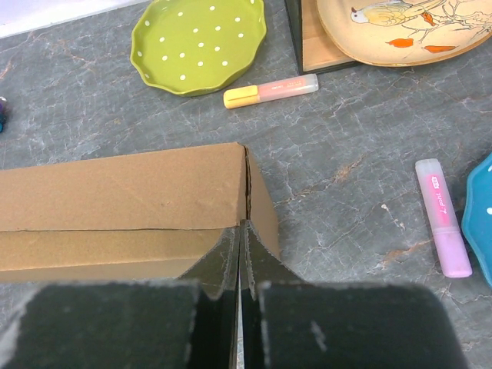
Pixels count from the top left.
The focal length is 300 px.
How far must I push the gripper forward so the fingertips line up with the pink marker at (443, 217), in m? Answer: About 0.080 metres
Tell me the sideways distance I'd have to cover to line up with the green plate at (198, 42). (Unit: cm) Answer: 6.0 centimetres to the left
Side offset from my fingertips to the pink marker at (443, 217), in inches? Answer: 7.7 inches to the right
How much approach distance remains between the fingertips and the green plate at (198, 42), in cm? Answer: About 34.4 centimetres
